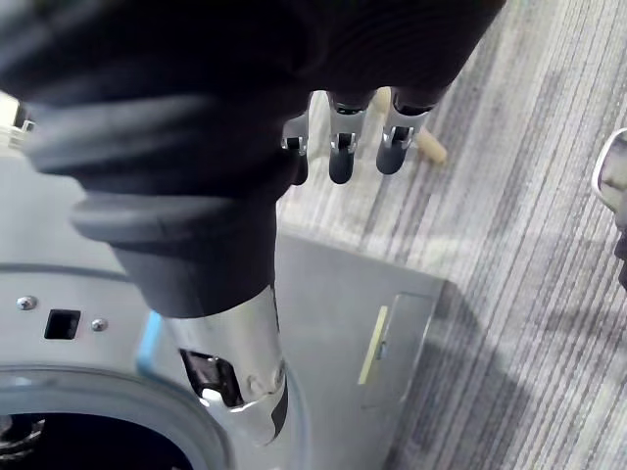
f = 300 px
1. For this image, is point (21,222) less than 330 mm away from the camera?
Yes
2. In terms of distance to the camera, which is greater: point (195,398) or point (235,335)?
point (195,398)
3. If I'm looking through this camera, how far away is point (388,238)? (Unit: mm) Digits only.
533
